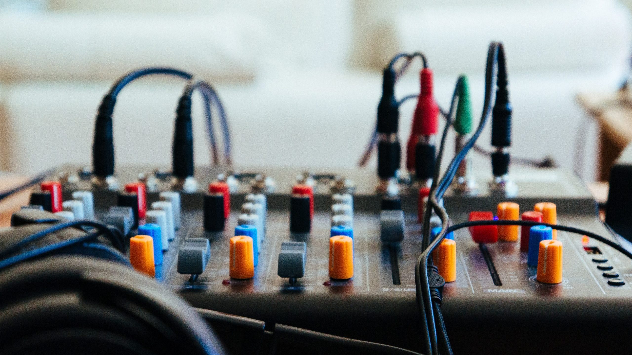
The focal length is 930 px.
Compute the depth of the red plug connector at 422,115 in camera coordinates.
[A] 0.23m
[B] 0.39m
B
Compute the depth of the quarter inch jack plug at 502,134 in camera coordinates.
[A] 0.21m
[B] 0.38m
B
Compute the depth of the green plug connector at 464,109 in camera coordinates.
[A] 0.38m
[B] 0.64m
A
